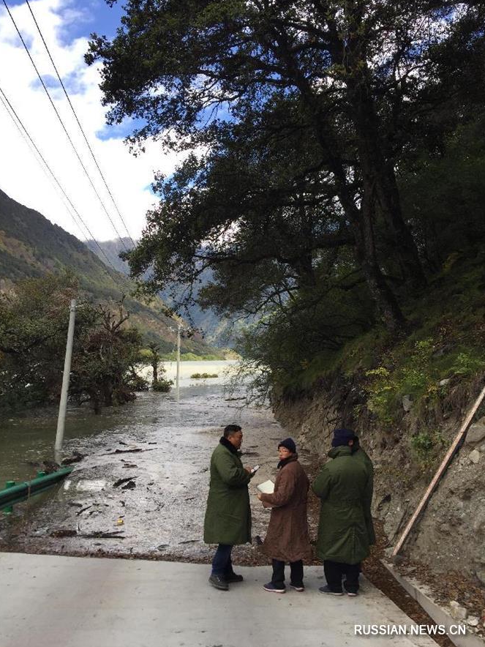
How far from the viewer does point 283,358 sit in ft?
59.8

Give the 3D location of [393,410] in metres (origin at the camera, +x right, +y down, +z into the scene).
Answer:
(2.75, 1.60, 8.33)

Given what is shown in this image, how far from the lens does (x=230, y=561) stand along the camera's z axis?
215 inches

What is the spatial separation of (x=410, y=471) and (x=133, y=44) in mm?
10818

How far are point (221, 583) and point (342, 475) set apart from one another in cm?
188

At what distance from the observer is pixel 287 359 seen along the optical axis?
18136mm

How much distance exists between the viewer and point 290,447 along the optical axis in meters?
5.30

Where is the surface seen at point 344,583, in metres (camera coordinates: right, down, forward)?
(1.16, 2.95, 5.17)

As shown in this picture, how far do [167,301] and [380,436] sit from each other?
10414 millimetres

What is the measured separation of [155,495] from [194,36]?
10.3 metres

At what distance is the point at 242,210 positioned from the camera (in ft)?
41.9

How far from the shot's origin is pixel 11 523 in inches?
318

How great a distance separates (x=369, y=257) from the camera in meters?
11.8

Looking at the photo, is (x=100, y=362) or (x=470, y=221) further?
(x=100, y=362)

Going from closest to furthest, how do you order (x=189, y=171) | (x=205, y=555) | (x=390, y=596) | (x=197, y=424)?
1. (x=390, y=596)
2. (x=205, y=555)
3. (x=189, y=171)
4. (x=197, y=424)

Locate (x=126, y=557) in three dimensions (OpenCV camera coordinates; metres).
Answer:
(-1.63, 3.30, 6.43)

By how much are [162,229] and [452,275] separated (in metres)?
8.19

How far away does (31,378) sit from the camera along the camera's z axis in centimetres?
2566

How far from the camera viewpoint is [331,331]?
15.6m

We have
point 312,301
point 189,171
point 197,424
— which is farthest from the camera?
point 197,424

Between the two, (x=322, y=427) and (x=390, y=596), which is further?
(x=322, y=427)

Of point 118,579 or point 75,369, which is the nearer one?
point 118,579

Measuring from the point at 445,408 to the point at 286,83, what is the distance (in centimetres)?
997
